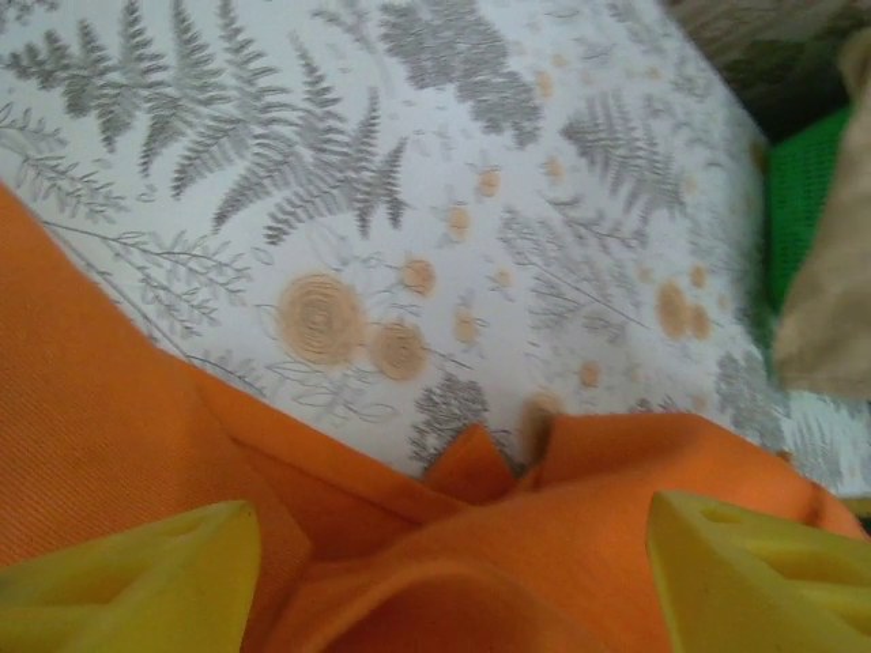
Input: Sideways distance, fingertips to the cloth at (418, 221)?
Output: Left by 0.013m
Input: Find: distance between gripper tips and the fabric at (146, 429).
Output: 0.115m
Input: Is the cloth at (418, 221) beyond where the jaws end up after a 0.1m advance along their pointing direction? True or false?
Output: True
Input: In the gripper's frame of reference, is the cloth at (418, 221) up or down from the jaws' axis, and how much?
Output: Up by 0.003m
